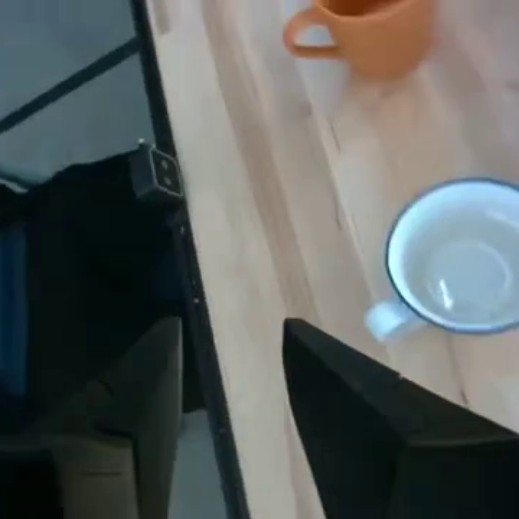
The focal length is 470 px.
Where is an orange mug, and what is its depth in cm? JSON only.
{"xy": [382, 29], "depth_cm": 31.8}
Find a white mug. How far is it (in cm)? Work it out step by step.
Location: (479, 250)
Endpoints: (460, 181), (470, 333)
Size in pixels = sqrt((470 - 460)^2 + (333 - 181)^2) = 152 px
Physical size ≈ 8.2 cm
Depth = focal length * physical size / size in pixels = 470 * 8.2 / 152 = 25.4 cm
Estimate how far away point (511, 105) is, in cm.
34.3
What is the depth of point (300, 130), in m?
0.419
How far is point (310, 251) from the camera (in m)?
0.395
